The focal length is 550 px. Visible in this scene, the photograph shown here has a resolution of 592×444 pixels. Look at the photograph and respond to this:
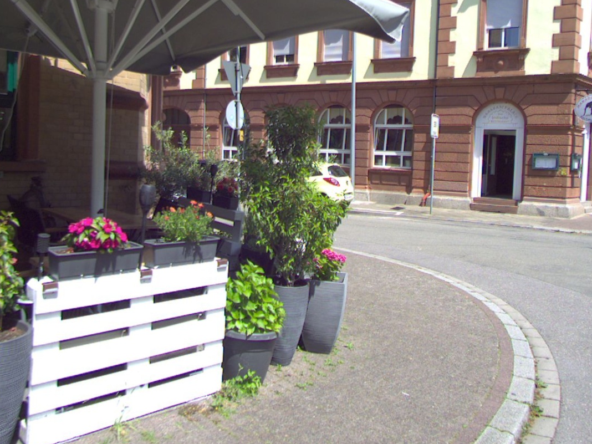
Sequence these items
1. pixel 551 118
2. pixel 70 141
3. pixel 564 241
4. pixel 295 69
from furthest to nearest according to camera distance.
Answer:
pixel 295 69 > pixel 551 118 > pixel 564 241 > pixel 70 141

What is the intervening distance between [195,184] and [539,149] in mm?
13964

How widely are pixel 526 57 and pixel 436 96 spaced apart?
2.95 meters

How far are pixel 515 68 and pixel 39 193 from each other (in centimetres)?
1578

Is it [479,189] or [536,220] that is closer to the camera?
[536,220]

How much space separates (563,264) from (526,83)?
10005 mm

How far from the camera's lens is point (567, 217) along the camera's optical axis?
54.5 ft

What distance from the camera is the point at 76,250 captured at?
4.93 metres

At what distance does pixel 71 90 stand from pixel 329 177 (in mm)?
11468

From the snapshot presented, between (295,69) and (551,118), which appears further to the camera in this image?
(295,69)

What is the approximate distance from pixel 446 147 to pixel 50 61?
15055 millimetres

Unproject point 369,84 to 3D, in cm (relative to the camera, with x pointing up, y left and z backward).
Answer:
(480, -265, -1980)

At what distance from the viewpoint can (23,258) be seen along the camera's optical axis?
581cm

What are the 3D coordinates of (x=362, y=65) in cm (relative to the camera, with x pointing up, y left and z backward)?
(552, -244, -1997)

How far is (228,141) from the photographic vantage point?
85.1 ft

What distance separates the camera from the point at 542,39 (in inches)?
670

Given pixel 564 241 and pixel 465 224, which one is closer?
pixel 564 241

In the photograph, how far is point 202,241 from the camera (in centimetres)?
421

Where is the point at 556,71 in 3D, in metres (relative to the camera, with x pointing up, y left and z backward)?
(4.37, -7.80, -16.76)

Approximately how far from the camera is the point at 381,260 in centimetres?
898

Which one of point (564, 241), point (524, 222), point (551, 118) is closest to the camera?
point (564, 241)

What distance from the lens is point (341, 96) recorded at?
20.5 meters

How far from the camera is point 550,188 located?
683 inches
